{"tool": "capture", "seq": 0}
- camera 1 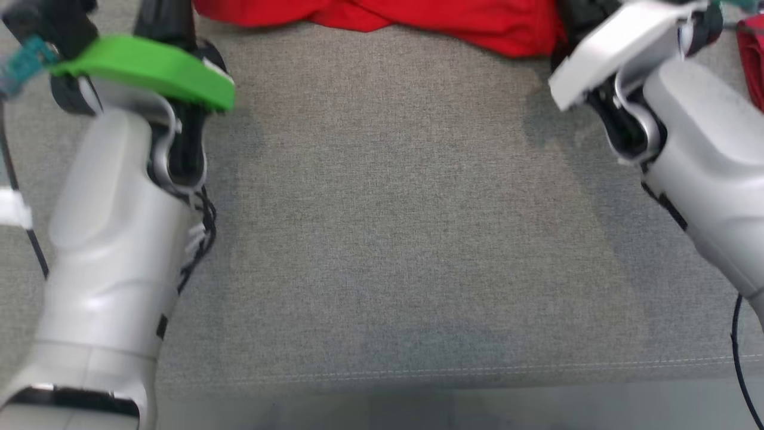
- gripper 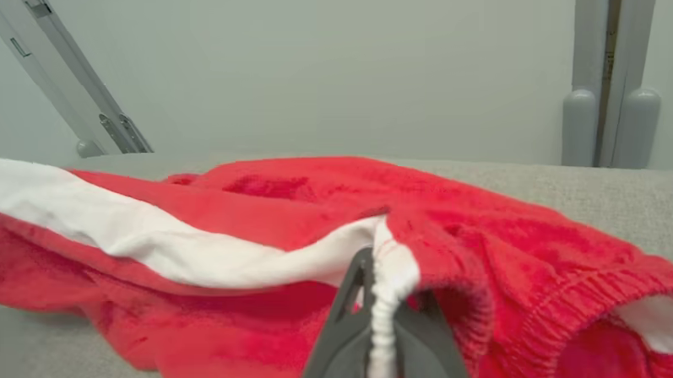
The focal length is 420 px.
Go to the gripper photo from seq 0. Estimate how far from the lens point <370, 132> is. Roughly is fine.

71 centimeters

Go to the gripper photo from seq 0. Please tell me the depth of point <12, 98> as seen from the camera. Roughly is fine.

84 centimeters

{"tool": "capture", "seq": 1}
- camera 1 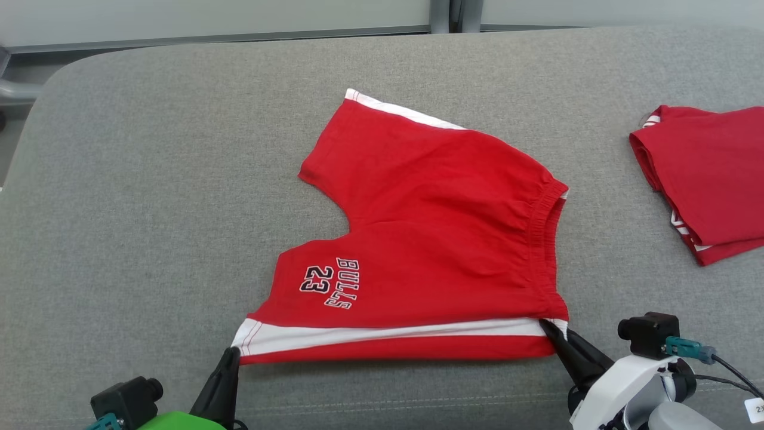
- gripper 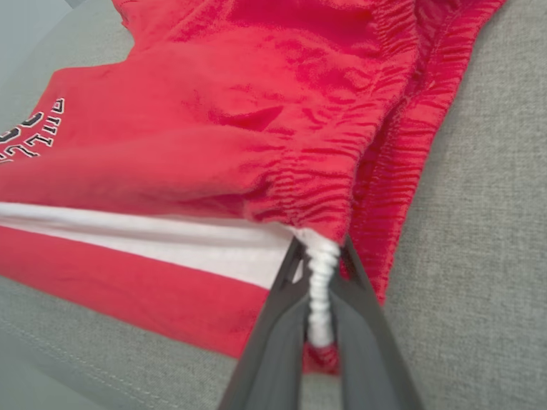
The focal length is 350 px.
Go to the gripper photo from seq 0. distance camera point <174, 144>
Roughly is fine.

98 centimeters

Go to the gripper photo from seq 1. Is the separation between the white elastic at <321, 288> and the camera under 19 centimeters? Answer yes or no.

yes

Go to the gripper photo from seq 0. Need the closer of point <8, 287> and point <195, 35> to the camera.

point <8, 287>

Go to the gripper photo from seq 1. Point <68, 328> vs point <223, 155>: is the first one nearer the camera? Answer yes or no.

no

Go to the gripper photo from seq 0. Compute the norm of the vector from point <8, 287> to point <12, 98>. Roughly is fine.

77 centimeters

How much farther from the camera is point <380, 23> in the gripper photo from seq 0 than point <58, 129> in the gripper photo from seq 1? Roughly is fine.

36 centimeters

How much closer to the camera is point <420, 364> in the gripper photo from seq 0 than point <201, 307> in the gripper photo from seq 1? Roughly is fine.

6 centimeters

